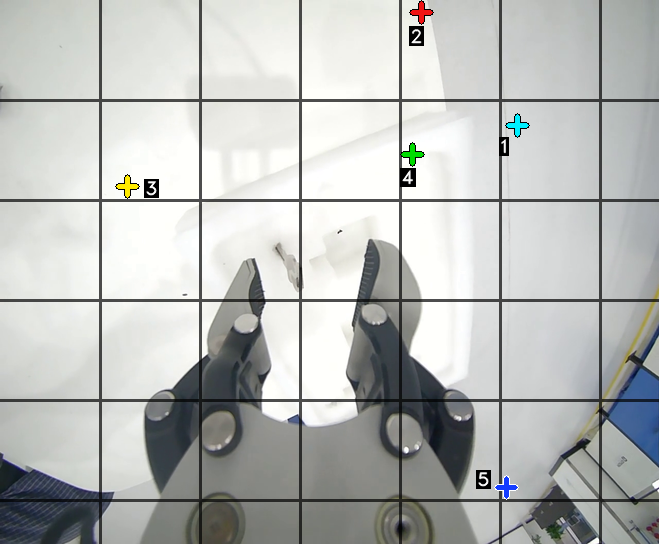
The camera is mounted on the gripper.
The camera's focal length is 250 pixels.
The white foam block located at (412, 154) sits 154 mm from the camera.
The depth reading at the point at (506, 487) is 3012 mm.
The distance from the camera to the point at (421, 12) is 150 mm.
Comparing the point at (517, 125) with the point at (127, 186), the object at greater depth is the point at (517, 125).
